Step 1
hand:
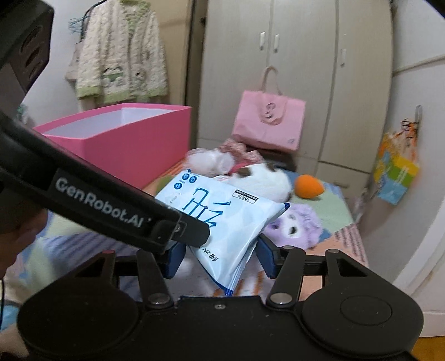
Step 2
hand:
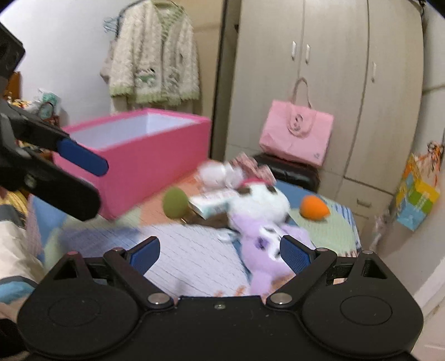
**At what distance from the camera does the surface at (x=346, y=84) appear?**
78.2 centimeters.

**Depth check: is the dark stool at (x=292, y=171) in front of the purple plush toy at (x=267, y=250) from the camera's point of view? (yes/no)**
No.

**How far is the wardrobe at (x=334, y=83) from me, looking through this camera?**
81.1 centimeters.

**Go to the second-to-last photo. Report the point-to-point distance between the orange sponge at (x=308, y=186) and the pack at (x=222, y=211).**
22.9 centimeters.

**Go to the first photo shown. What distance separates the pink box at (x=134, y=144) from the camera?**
26.6 centimeters.

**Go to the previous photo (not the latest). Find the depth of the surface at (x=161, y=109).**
44.0 centimeters.

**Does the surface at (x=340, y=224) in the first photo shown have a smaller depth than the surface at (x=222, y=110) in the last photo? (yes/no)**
Yes.

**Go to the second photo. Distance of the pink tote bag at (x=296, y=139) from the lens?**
89.7 centimeters.

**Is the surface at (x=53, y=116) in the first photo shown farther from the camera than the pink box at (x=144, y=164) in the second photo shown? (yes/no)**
Yes.

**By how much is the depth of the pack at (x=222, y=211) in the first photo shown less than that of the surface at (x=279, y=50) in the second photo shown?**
70.2 centimeters.

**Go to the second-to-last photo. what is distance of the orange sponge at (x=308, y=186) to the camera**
32.7 centimeters.

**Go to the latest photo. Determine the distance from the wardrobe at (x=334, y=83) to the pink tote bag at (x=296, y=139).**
37.0 centimeters.

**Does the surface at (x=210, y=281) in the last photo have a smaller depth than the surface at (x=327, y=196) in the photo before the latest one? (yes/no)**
Yes.

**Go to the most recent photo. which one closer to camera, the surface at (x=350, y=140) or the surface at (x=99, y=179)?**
The surface at (x=99, y=179).

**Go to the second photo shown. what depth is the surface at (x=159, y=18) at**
82.3 centimeters.

